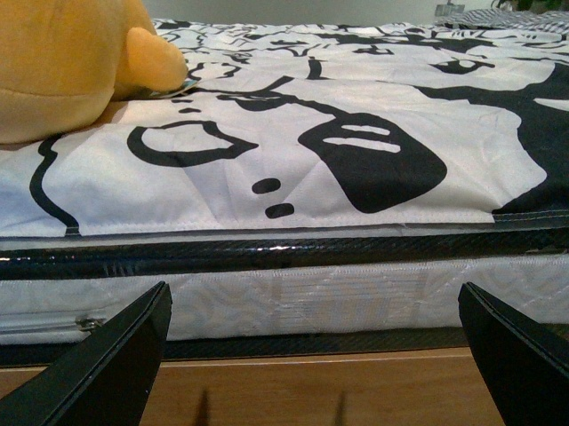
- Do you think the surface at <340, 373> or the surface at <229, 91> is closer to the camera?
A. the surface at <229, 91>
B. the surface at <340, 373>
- B
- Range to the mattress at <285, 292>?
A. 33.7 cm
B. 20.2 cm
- B
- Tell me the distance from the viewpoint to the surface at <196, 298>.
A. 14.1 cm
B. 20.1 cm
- B
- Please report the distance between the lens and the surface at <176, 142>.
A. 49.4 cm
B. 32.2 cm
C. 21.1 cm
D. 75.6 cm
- C
